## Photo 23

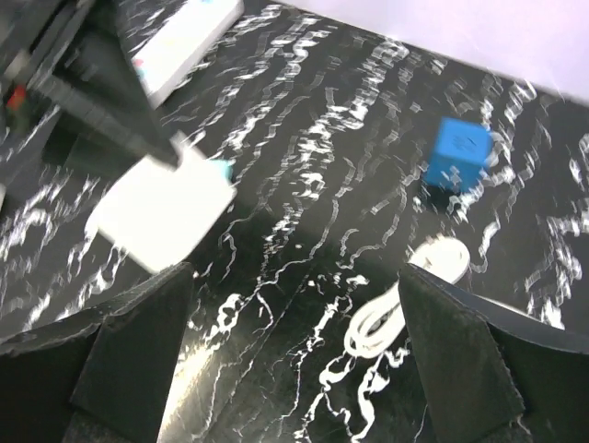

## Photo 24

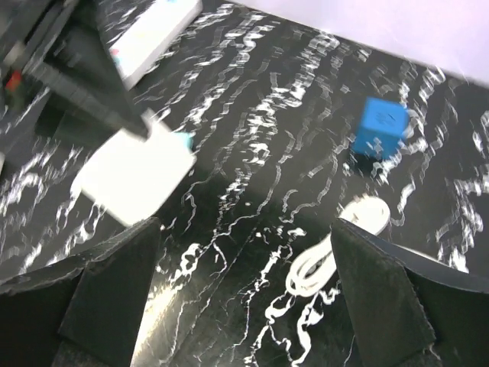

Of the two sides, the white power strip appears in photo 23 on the left.
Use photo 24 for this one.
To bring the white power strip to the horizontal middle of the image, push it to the right.
